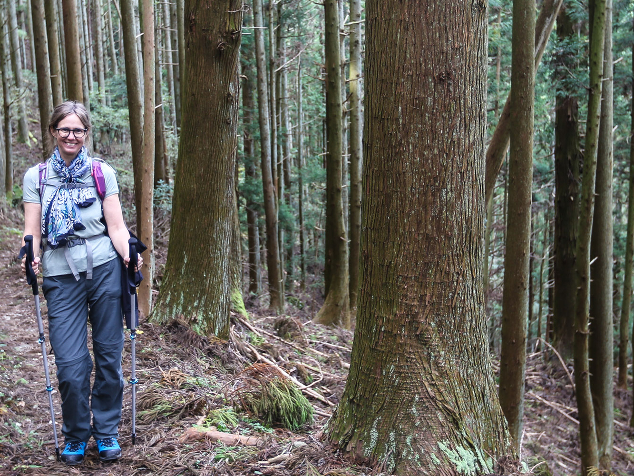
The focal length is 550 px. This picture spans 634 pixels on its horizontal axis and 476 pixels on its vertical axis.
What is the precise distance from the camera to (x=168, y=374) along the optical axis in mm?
4938

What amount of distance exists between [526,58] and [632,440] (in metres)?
8.87

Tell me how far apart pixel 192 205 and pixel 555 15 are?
432cm

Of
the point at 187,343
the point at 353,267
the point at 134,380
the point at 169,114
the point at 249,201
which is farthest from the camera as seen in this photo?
the point at 169,114

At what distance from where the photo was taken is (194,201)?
5857 mm

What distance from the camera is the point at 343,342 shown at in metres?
8.72

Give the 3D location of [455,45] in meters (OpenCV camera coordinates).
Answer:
(0.69, -0.96, 2.78)

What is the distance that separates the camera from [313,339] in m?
8.43

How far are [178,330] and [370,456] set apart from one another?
3.33 meters

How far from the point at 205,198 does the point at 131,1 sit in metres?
2.92

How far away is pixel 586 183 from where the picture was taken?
6.92 metres

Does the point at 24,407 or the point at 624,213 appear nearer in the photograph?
the point at 24,407

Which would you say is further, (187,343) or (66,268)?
(187,343)

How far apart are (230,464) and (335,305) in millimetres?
7101

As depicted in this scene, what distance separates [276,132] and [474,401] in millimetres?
15065

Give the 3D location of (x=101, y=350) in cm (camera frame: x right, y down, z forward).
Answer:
(-135, 70, 345)

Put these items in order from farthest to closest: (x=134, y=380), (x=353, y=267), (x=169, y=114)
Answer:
(x=169, y=114), (x=353, y=267), (x=134, y=380)

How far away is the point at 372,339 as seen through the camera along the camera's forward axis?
3047 millimetres

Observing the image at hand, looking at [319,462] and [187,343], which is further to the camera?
[187,343]

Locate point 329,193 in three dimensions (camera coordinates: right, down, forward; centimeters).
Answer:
(22, -82, 1016)

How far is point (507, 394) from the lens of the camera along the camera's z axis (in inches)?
219

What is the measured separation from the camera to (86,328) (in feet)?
11.1

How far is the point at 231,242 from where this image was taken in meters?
6.26
